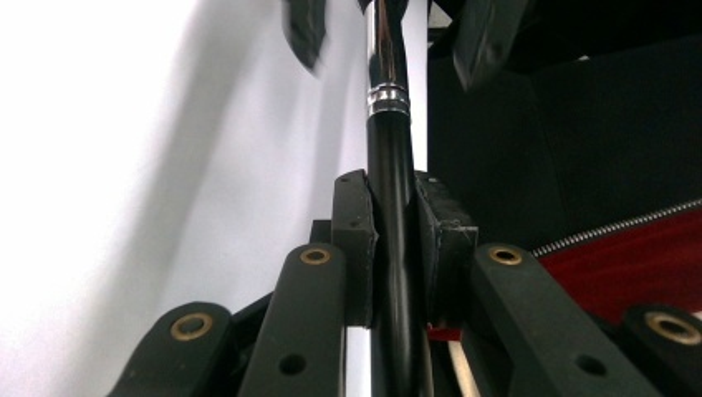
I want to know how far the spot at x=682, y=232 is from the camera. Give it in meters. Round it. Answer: 0.18
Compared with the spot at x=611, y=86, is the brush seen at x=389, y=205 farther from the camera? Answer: no
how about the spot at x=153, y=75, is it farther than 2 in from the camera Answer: yes
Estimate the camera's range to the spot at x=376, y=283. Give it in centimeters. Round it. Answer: 9
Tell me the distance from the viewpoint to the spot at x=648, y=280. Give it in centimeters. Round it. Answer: 18
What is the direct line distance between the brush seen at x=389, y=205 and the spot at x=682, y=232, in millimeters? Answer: 177
